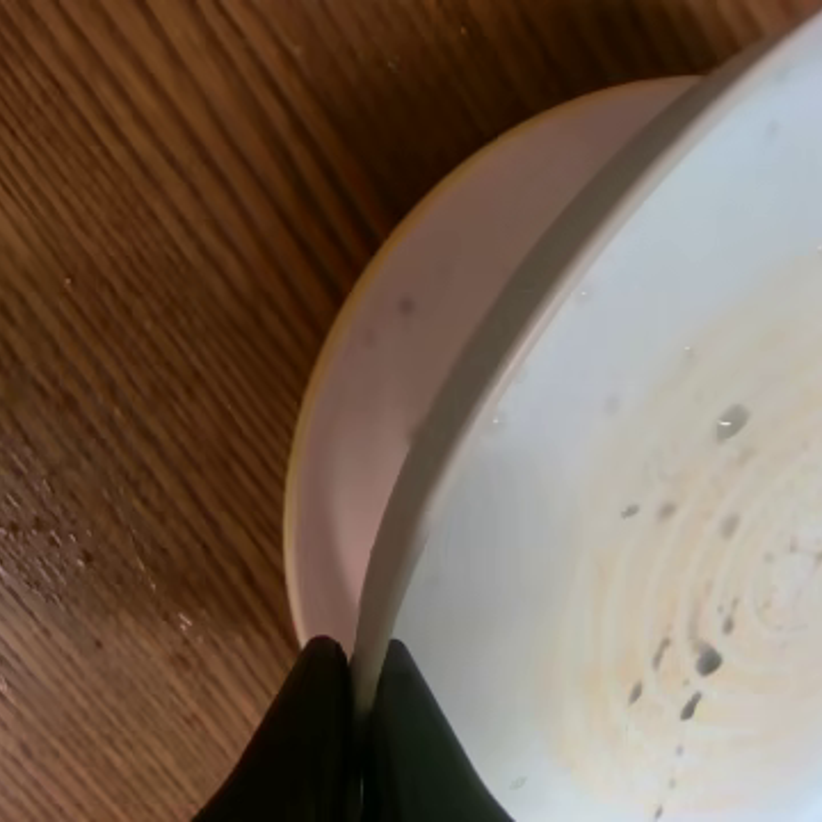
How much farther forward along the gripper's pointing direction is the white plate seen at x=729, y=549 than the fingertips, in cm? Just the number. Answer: 2.2
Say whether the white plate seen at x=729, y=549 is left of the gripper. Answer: No.
